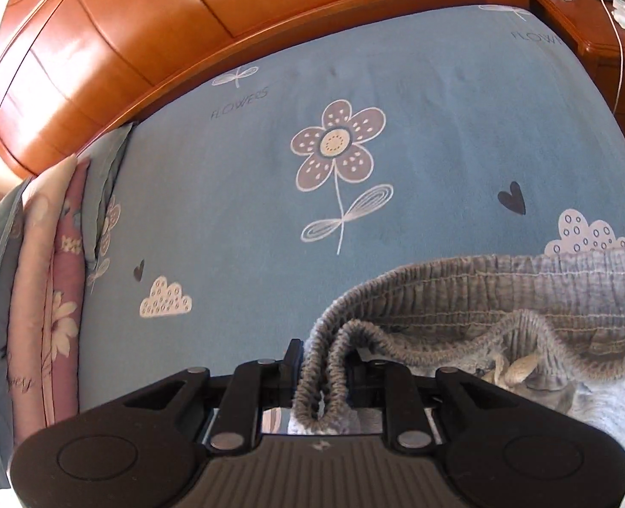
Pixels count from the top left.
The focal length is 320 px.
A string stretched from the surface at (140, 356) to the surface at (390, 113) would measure 538 millimeters.
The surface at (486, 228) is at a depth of 298 millimeters.
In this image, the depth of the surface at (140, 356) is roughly 458 millimeters.
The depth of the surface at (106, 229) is 640 millimeters.
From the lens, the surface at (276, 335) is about 362 millimeters away.
